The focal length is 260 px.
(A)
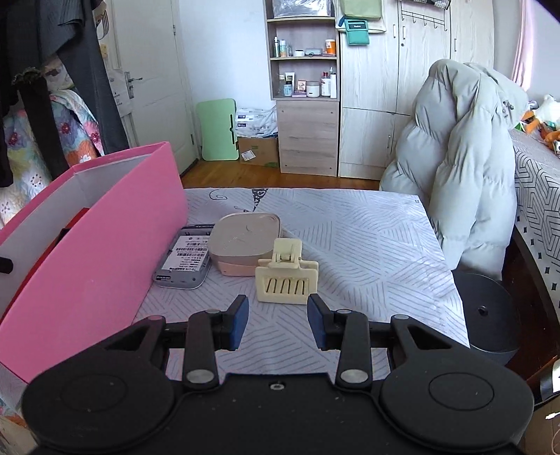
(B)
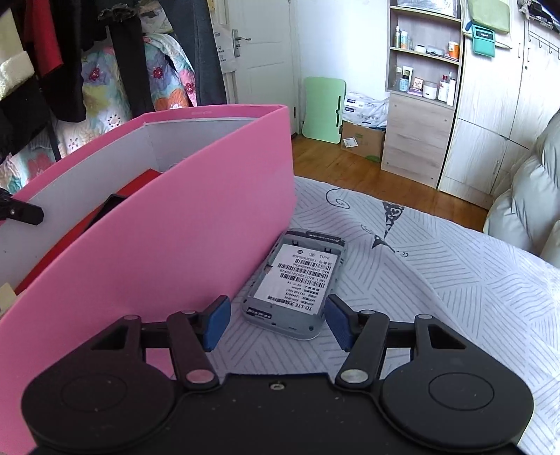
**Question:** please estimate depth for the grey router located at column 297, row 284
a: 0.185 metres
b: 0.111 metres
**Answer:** a

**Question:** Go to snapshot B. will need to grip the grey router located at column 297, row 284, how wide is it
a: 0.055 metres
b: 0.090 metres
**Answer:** a

